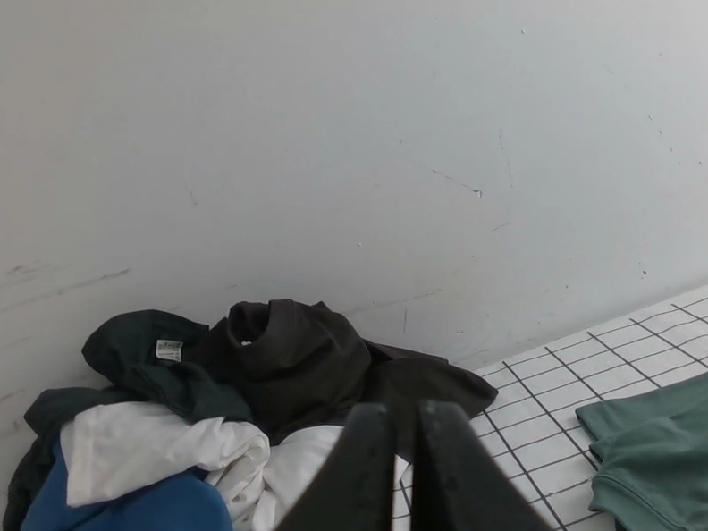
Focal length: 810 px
### Depth check: which is nearer the camera, the wall seen at x=349, y=106 or pixel x=678, y=413?
Pixel x=678, y=413

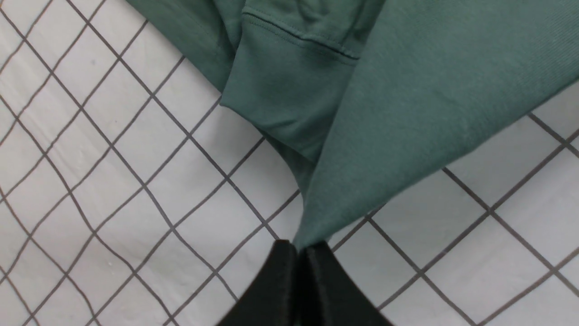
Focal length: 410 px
### Depth check: which is nearer the camera, pixel x=93, y=163 or pixel x=298, y=140?
Pixel x=298, y=140

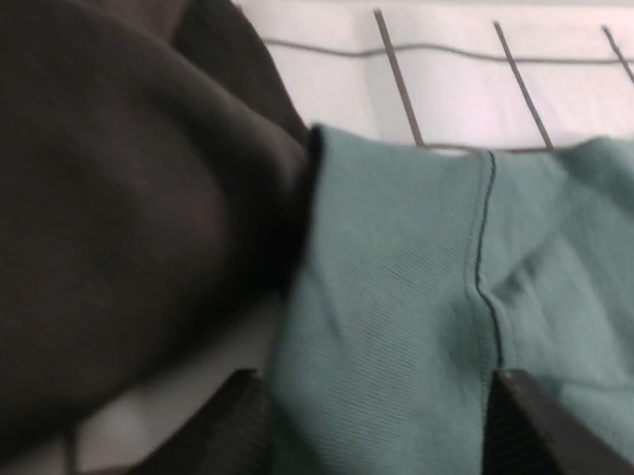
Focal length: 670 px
### Depth check: which is nearer the camera, pixel x=201, y=449 or pixel x=175, y=274?
Pixel x=201, y=449

